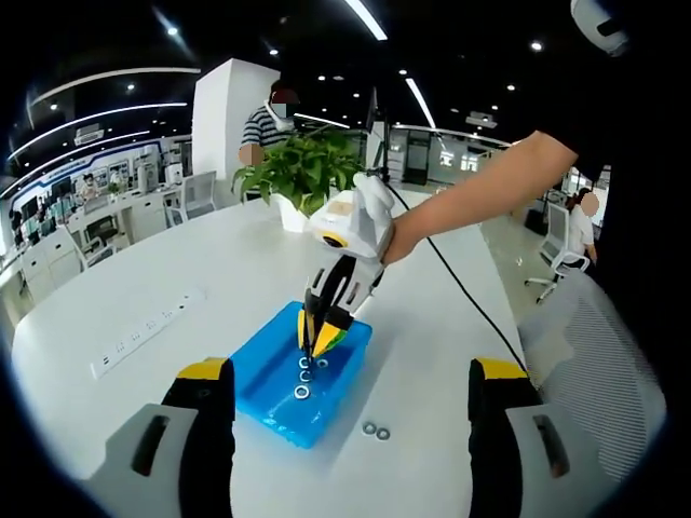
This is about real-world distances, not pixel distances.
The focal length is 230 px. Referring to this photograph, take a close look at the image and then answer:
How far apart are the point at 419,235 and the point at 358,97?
5307 mm

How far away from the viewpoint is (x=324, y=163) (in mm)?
561

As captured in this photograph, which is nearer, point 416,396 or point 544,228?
point 416,396

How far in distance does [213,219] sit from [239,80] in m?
2.881

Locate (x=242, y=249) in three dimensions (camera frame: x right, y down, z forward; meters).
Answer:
(-0.298, -0.028, 0.586)

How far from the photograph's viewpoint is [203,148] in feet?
8.579

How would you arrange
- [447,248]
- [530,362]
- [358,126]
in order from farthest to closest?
[358,126], [447,248], [530,362]

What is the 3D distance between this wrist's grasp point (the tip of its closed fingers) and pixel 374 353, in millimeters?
198

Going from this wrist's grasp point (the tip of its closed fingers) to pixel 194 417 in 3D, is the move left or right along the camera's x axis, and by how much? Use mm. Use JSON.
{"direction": "left", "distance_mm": 54}

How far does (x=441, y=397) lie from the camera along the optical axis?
0.226 m

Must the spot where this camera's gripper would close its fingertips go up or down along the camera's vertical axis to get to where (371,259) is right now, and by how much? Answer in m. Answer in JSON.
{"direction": "up", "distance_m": 0.059}

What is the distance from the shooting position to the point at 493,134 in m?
4.380

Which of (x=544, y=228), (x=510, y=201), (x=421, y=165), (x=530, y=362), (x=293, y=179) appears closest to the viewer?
(x=510, y=201)

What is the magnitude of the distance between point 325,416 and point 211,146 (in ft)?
11.732

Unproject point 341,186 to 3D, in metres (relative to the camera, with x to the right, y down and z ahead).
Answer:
(-0.022, -0.207, 0.620)

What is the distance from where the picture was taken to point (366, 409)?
21.7cm

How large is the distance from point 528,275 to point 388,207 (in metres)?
2.777

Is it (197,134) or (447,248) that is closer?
(447,248)

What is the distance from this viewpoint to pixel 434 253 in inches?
24.45

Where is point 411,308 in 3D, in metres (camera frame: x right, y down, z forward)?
(0.112, 0.087, 0.393)

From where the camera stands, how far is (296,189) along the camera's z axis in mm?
578

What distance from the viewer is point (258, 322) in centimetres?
33.9

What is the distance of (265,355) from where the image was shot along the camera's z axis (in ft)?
0.849

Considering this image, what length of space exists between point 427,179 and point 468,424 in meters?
6.213

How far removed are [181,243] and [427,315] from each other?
0.753 metres

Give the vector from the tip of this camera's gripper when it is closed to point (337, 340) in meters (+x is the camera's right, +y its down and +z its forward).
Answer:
(-0.017, 0.032, 0.128)

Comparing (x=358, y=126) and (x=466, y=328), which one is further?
(x=358, y=126)
